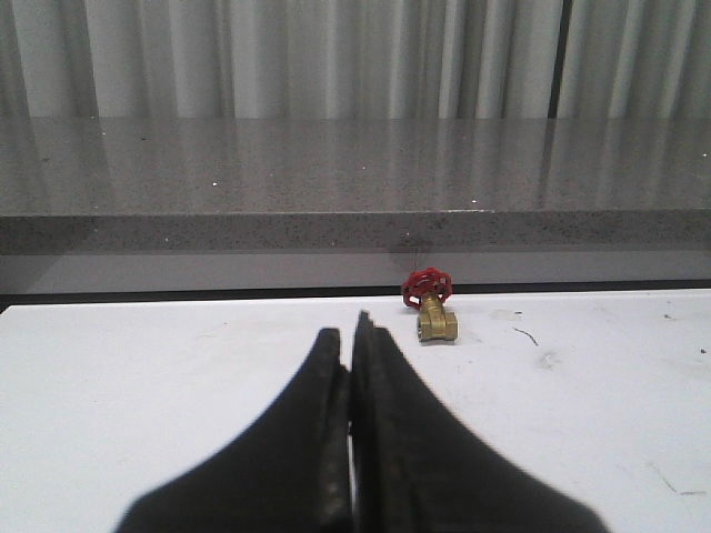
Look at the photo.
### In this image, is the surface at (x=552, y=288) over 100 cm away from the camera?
no

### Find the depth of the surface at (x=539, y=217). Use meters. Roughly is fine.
~0.56 m

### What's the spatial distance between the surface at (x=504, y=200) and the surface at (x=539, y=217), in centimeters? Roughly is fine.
~4 cm

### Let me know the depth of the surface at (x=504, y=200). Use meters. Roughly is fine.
~0.59 m

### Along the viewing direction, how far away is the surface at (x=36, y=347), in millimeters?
~487 mm

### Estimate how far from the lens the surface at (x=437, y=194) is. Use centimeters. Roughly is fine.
~61 cm

